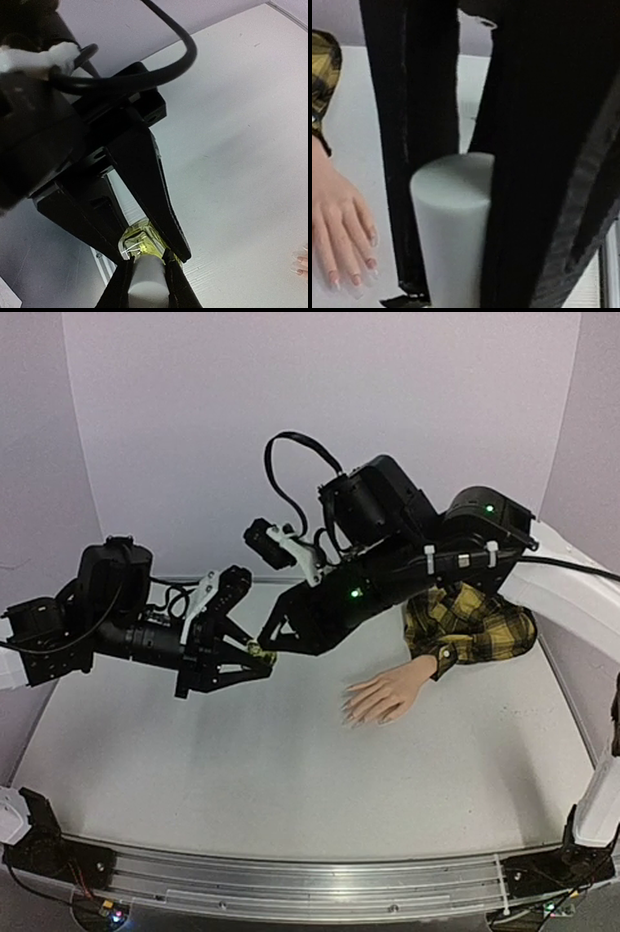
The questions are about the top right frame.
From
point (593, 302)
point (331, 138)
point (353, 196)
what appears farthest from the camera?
point (331, 138)

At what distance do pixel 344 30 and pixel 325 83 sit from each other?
194 millimetres

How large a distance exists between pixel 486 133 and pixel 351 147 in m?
0.495

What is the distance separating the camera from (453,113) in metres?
0.067

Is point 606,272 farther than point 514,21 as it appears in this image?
Yes

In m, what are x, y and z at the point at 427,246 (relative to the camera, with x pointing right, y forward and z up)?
(-0.006, 0.055, -0.013)

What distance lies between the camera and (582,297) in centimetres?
39.4

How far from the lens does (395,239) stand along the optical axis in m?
0.064

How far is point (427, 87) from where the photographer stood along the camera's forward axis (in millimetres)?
61

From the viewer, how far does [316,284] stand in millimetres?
401

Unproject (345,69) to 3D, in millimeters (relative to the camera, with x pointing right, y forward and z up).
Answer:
(-224, 685, 155)

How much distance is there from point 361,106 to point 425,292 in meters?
0.579

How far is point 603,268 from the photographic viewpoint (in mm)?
417

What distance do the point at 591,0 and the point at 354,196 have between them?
0.454 metres

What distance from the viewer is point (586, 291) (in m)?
0.399

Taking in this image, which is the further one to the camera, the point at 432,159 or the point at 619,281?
the point at 619,281

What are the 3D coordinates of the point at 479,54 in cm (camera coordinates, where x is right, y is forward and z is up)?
(2.6, 73.4, 19.4)

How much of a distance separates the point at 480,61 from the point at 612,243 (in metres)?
0.417

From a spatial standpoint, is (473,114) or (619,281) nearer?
(619,281)

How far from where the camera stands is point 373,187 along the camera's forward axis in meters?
0.501

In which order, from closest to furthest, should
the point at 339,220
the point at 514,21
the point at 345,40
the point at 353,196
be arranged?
1. the point at 514,21
2. the point at 339,220
3. the point at 353,196
4. the point at 345,40

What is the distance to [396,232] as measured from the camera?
0.208 ft
